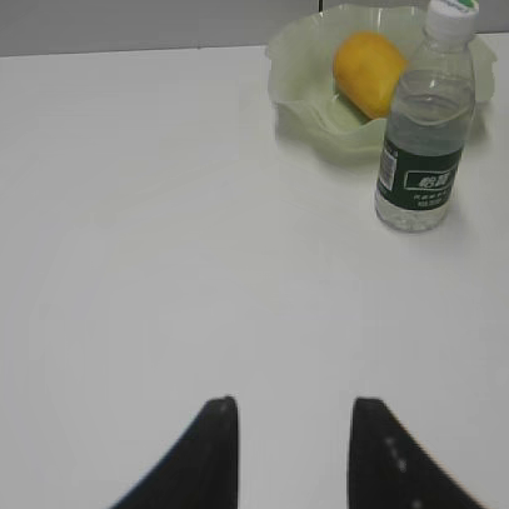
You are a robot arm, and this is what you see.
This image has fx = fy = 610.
From the fingertips, how would one move along the gripper's axes to arrive at the bottle? A rough figure will do. Use a full sentence.
The TCP reaches the bottle after a tool-frame translation of 98 millimetres right, 36 millimetres up and 328 millimetres forward.
